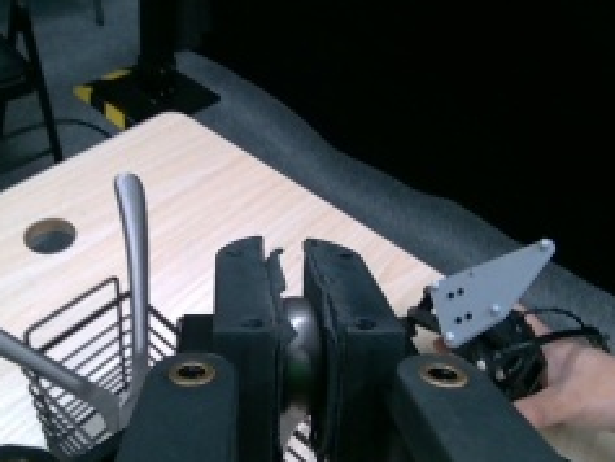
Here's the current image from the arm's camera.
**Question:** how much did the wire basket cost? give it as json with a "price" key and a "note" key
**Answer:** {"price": null, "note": "can't tell the price from a photo"}

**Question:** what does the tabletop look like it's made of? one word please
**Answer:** wood

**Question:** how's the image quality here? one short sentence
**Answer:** it's a bit soft and grainy, with a very dark area at the upper right.

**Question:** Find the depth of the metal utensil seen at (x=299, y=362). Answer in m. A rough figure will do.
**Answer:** approx. 0.09 m

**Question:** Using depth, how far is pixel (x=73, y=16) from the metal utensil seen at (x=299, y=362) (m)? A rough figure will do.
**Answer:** approx. 2.42 m

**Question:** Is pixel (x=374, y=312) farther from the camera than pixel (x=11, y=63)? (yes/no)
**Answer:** no

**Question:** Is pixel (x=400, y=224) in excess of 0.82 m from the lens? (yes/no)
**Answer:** yes

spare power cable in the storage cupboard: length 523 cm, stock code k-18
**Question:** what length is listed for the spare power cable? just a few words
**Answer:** 523 cm

